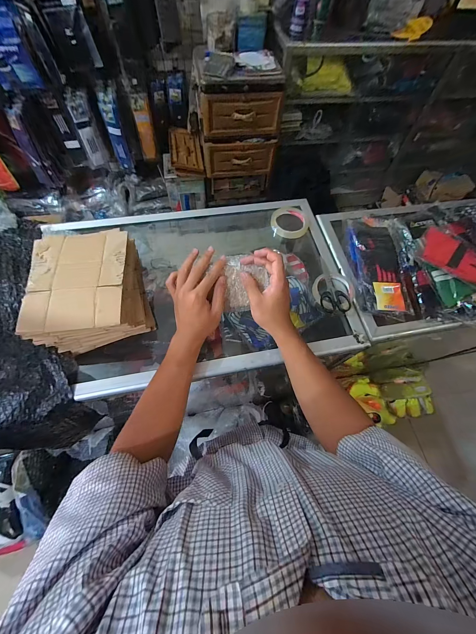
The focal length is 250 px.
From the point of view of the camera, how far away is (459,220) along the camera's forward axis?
1.910ft

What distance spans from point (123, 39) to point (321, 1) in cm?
96.3

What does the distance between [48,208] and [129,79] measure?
3.292 ft

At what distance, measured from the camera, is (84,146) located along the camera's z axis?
1.524 meters

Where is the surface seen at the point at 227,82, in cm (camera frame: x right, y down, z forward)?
(-5.1, -111.8, 118.7)

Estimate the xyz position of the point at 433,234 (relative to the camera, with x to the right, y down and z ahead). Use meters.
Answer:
(0.453, -0.192, 0.577)

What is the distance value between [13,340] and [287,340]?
1.625ft

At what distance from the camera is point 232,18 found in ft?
4.076

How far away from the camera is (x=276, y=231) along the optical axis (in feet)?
2.139

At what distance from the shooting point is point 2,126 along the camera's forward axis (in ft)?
4.593

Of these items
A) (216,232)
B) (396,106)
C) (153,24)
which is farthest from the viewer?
(216,232)

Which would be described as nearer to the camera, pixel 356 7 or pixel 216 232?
pixel 356 7

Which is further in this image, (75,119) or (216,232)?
(216,232)

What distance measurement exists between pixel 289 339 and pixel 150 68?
1.773 m

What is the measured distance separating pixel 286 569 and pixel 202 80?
1.639 m

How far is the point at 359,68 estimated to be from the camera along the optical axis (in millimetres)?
1407

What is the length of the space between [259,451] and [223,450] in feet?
0.238

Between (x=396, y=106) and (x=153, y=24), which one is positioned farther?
(x=396, y=106)

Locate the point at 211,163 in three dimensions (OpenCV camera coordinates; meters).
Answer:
(-0.157, -0.908, 1.475)

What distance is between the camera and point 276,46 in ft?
4.300

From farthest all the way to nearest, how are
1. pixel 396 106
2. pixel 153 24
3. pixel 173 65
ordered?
pixel 396 106 → pixel 173 65 → pixel 153 24

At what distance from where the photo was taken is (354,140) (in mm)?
1754

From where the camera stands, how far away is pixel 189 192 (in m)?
1.637
